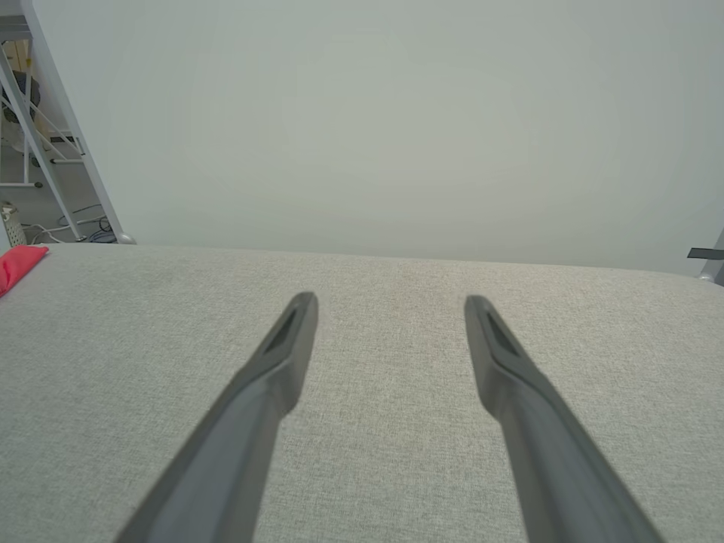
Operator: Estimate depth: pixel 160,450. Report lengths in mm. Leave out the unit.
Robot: 255
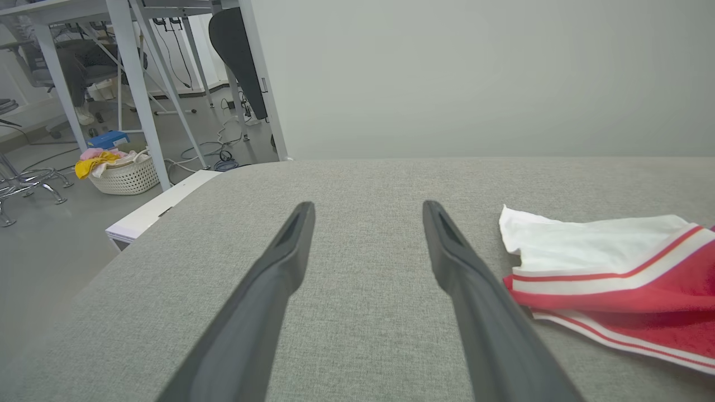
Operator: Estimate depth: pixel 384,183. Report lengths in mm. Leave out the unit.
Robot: 371
